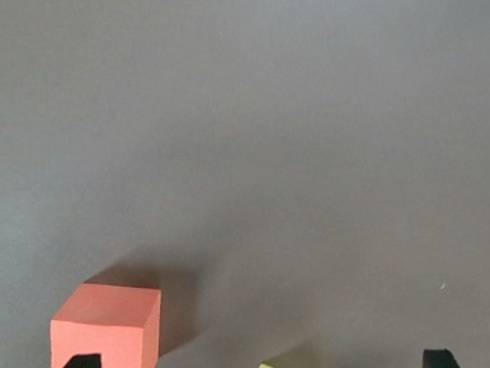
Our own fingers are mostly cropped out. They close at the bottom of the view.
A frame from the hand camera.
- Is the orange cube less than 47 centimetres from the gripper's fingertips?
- yes
